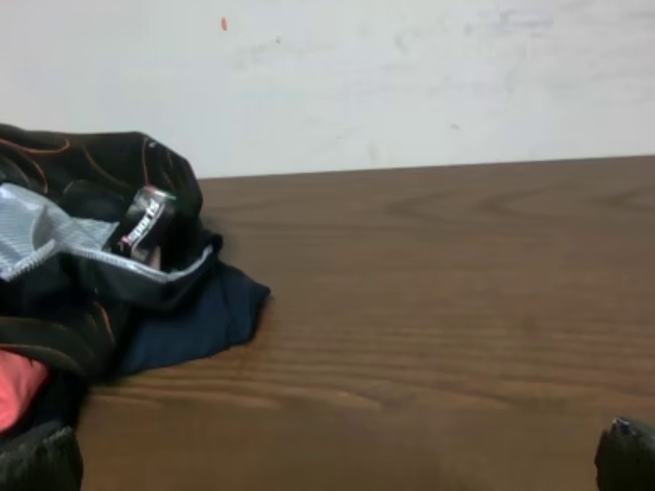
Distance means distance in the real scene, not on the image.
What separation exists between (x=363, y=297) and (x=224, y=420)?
142 mm

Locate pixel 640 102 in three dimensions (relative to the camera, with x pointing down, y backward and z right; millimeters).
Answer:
(-146, -554, 321)

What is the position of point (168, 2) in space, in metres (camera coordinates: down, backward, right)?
(-0.245, -0.561, -0.160)

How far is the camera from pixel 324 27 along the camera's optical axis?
55.5 cm

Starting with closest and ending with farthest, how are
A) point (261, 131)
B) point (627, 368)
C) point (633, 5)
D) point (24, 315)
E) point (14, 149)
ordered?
point (24, 315) → point (627, 368) → point (14, 149) → point (633, 5) → point (261, 131)

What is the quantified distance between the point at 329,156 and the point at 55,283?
37.3cm

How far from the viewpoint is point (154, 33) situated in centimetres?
57.8

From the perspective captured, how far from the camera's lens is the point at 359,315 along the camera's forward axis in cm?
39.5

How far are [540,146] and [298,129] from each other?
0.867ft

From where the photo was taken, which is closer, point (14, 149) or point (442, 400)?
point (442, 400)

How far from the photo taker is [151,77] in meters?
0.602

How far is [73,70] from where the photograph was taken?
0.609 metres

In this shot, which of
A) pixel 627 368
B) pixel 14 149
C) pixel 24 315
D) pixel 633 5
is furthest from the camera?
pixel 633 5

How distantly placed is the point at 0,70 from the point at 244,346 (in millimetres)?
469

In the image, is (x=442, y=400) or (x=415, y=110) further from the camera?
(x=415, y=110)

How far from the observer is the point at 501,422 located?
0.981 feet

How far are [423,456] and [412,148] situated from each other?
1.288ft

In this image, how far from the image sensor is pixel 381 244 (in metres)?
0.477

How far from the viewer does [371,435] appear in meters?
0.302

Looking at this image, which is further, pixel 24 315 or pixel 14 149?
pixel 14 149

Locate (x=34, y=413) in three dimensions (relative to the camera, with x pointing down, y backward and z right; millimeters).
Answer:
(94, -307, -163)

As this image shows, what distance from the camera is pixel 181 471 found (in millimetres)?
295

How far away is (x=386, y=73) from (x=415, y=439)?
39.5cm
